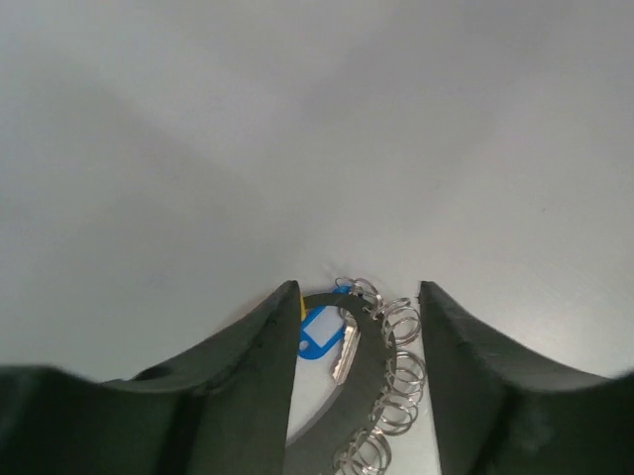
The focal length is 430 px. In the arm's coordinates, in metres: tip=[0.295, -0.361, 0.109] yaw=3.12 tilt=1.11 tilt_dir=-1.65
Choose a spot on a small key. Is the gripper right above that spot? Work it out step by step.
Small key: pixel (351, 327)
Where the gripper would land: (343, 307)
Offset right in the image ≈ 0.004 m
Offset up in the image ≈ -0.011 m
Image right, in the arm's axes = (cos(yaw), sin(yaw)) = (cos(3.12), sin(3.12)) = (-1.000, 0.022)
Image up, in the arm's axes = (-sin(yaw), cos(yaw)) = (-0.022, -1.000)
Move = offset right × image right + offset up × image up = 0.004 × (-1.000, 0.022) + (-0.011) × (-0.022, -1.000) = (-0.004, 0.011) m
Target = tip + move = (0.295, -0.361) + (-0.004, 0.011) = (0.291, -0.350) m
Length of the move = √((-0.004)² + 0.011²) = 0.012 m
Lined up (within 0.02 m)? 0.012 < 0.02, so yes
